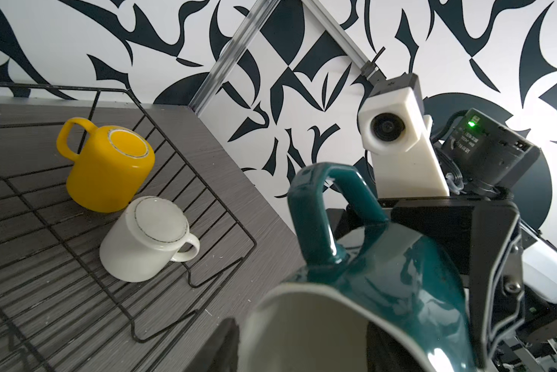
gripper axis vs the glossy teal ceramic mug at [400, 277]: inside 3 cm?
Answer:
No
